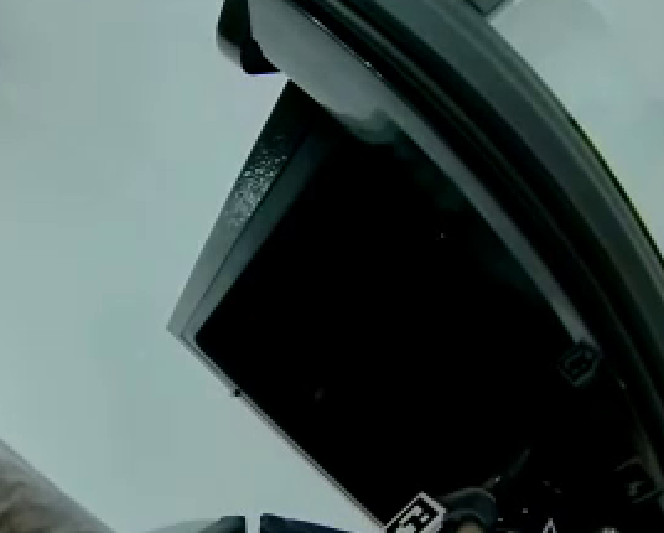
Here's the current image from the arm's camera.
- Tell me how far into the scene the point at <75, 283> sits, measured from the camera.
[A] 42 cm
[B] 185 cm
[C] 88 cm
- [C]
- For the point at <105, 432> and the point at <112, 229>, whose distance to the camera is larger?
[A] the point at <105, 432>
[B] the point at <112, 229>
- [B]
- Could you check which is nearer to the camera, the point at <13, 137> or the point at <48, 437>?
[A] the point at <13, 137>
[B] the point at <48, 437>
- [B]
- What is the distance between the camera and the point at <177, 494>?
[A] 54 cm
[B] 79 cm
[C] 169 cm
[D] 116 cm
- [B]
